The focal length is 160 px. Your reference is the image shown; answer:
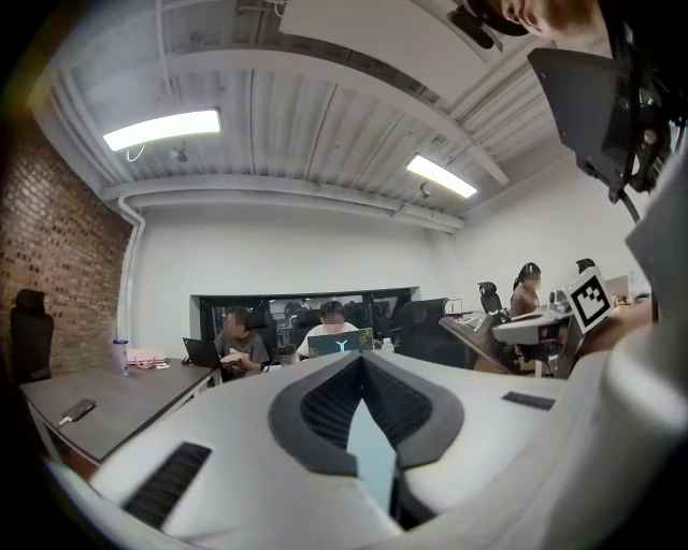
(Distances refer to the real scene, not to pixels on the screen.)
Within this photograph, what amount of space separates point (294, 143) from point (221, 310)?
7.363ft

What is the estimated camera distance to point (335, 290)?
2214mm

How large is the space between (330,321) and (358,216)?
191.2 cm

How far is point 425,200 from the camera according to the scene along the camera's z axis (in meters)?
2.570

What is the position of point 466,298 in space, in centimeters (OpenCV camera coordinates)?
(210.5, 47.2, 253.3)

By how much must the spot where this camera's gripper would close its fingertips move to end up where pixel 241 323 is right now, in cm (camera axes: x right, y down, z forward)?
(-93.0, 39.1, 108.8)

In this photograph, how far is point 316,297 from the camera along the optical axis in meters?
2.206

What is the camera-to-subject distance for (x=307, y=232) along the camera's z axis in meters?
2.203

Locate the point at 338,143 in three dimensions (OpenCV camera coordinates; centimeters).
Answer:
(-12.4, -142.7, 151.0)

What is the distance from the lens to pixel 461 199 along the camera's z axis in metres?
2.463

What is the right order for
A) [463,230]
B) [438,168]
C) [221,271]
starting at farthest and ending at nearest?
[463,230]
[221,271]
[438,168]

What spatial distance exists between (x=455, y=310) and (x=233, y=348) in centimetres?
271.3

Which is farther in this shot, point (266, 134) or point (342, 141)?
point (342, 141)

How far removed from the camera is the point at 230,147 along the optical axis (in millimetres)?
1258

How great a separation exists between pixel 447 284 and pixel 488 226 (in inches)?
53.27

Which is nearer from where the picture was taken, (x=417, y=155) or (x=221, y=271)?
(x=417, y=155)

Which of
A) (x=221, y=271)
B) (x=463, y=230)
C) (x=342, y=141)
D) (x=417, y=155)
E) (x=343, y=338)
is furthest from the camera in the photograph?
(x=463, y=230)

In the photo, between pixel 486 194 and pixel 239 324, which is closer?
pixel 239 324

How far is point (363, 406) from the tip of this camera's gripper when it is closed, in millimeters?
589

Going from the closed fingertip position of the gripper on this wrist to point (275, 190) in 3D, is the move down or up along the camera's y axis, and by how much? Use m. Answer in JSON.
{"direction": "up", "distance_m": 0.883}

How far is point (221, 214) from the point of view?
5.791ft

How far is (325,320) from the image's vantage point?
1223 mm

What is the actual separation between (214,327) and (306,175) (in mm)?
2387

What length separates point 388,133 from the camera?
1.406 m

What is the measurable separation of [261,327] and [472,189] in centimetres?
298.7

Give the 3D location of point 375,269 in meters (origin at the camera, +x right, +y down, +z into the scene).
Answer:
(0.416, -0.047, 2.513)

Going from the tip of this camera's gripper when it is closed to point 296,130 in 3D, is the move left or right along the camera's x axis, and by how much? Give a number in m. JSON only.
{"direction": "left", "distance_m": 0.546}
